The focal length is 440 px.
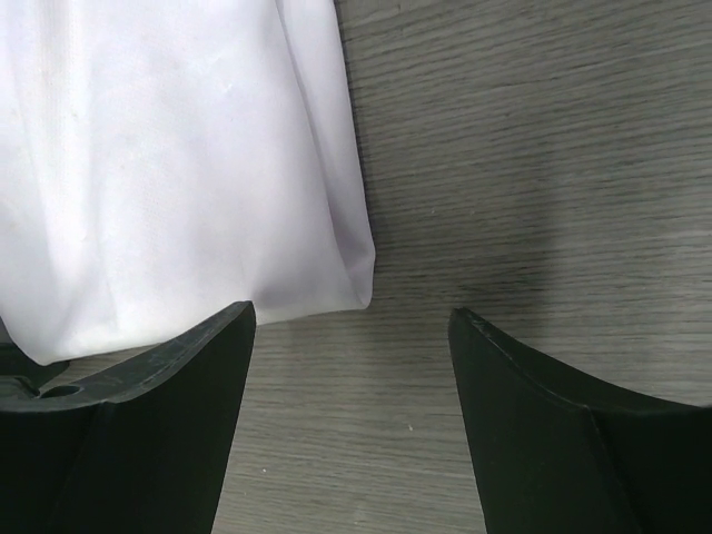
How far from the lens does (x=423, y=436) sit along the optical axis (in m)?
0.168

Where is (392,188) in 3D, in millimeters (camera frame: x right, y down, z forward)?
(12, -28, 155)

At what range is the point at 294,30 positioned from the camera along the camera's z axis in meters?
0.148

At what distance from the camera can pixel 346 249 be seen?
0.506 feet

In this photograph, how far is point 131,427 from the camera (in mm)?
71

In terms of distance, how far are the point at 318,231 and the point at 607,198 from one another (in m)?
0.092

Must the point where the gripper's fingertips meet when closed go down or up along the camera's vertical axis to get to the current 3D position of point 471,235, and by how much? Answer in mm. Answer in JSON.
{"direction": "up", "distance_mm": 29}

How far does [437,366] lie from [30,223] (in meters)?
0.195

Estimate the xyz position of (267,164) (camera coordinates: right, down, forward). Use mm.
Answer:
(-31, -36, 151)

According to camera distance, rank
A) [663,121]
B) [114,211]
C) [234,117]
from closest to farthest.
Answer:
1. [663,121]
2. [234,117]
3. [114,211]

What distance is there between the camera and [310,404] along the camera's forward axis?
0.602 feet

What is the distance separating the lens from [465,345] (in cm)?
12.9

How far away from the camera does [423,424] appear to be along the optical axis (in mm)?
167

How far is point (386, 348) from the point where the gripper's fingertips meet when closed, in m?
0.026

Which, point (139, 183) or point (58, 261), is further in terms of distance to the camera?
point (58, 261)

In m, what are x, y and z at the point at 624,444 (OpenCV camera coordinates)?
(0.033, 0.022, 0.053)

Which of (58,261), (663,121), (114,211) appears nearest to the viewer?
(663,121)

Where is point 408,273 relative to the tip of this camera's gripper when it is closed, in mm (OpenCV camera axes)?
(21, -16, 9)

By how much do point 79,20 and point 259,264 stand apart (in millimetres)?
121

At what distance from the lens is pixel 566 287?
141mm

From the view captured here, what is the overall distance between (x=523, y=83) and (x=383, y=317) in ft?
0.302

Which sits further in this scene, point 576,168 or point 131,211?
point 131,211

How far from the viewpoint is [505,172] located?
0.464 ft

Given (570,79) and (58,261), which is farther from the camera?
(58,261)

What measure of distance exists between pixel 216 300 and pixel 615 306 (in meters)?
0.139

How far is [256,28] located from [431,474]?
177 mm

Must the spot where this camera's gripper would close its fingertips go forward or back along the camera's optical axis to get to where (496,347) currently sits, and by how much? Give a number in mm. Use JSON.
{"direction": "back", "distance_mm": 46}
